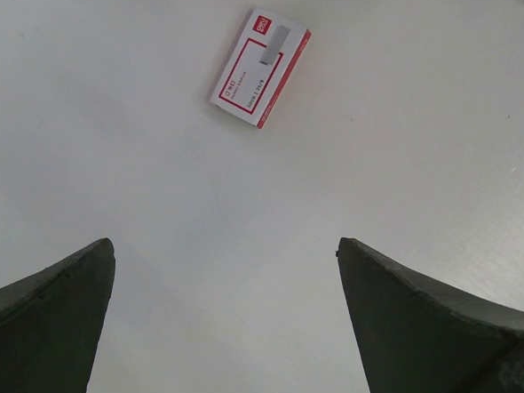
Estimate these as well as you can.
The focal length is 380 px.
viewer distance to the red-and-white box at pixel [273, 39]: 24.5 centimetres
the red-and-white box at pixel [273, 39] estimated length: 6.7 centimetres
